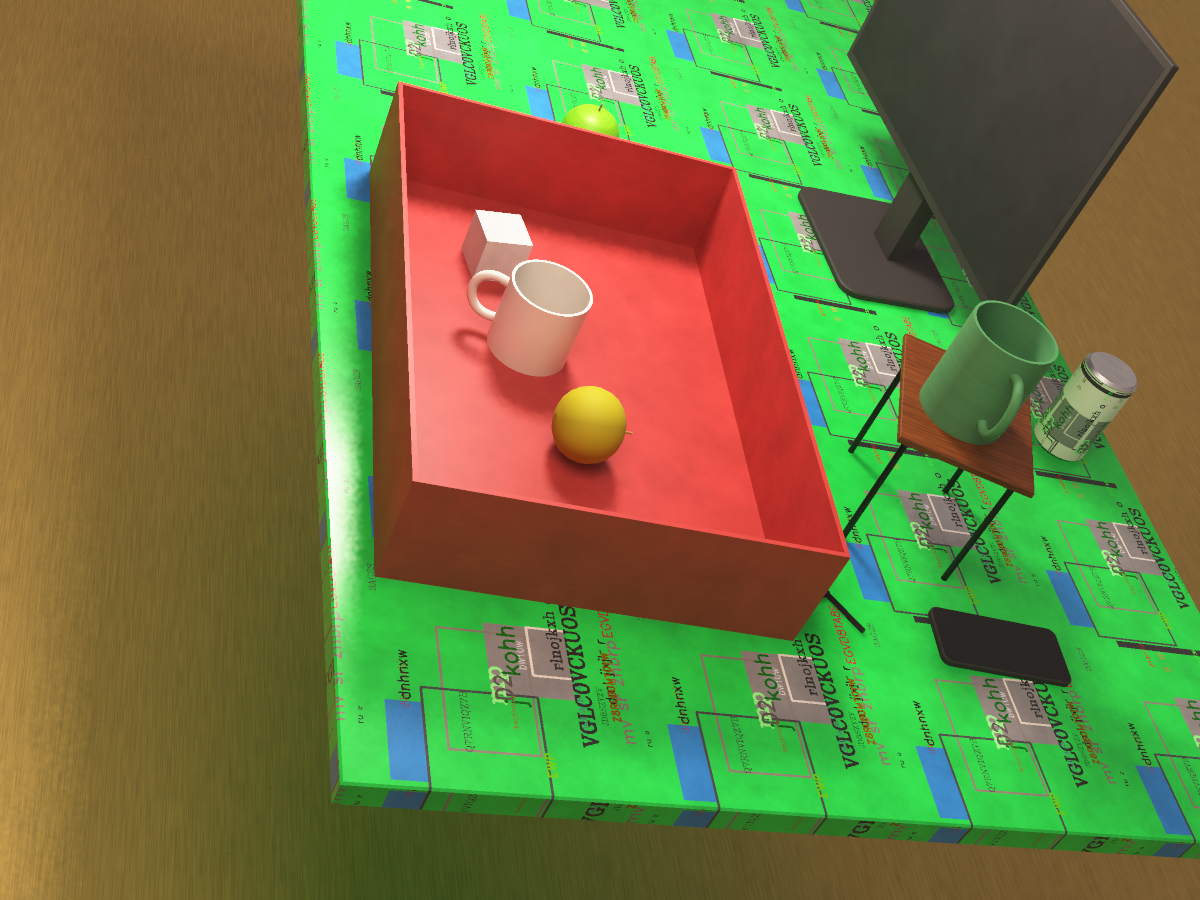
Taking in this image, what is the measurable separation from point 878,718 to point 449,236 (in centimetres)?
69.8

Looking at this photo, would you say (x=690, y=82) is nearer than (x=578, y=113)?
No

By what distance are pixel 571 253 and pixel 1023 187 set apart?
509 millimetres

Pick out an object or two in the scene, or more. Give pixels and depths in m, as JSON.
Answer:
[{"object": "phone", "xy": [998, 647], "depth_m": 1.566}, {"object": "mug", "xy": [987, 373], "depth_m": 1.484}]

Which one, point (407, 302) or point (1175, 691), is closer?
point (407, 302)

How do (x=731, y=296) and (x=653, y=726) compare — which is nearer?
(x=653, y=726)

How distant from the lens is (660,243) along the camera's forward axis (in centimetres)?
187.7

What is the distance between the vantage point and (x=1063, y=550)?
5.688 ft

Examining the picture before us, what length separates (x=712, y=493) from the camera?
1.585m

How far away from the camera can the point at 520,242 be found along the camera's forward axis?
1682 millimetres

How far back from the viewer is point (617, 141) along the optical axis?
177.8 cm

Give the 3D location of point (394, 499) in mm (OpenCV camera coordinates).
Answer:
(-172, 42, 1330)

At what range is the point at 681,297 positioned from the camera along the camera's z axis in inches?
71.36

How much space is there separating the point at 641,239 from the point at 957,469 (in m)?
0.459

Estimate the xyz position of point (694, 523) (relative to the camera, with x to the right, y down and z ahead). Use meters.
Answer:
(0.092, 0.072, 1.543)

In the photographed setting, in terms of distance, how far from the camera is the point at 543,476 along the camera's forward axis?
59.60 inches

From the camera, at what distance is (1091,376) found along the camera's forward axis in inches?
70.48

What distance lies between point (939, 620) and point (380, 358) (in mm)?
602
